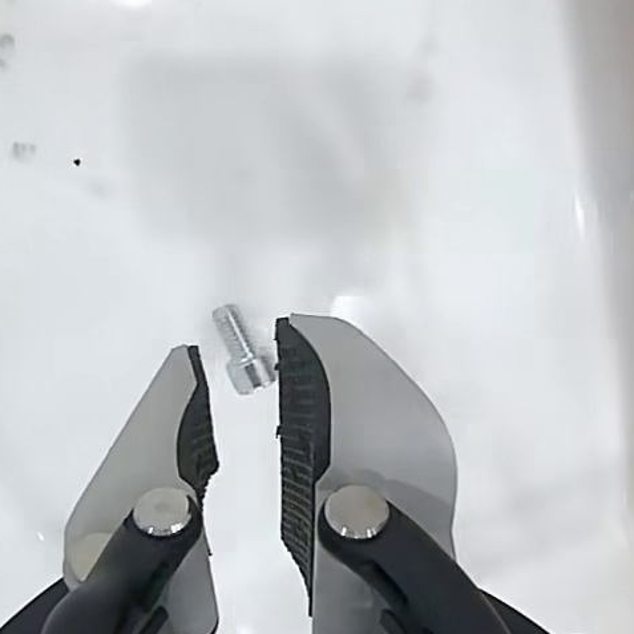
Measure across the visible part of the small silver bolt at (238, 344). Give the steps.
Actual size ≈ 2.5 cm
Edges: (219, 307), (260, 388)
Size in the image = √((260 − 219)² + (388 − 307)²) = 91 px
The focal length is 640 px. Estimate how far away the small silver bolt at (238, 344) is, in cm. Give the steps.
Depth = focal length × actual size ÷ size in the image = 640 × 2.5 ÷ 91 = 17.6 cm
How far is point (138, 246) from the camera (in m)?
0.15
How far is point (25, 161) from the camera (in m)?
0.14
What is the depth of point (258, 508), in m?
0.19
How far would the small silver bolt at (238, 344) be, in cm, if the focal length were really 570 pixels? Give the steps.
Depth = focal length × actual size ÷ size in the image = 570 × 2.5 ÷ 91 = 15.7 cm
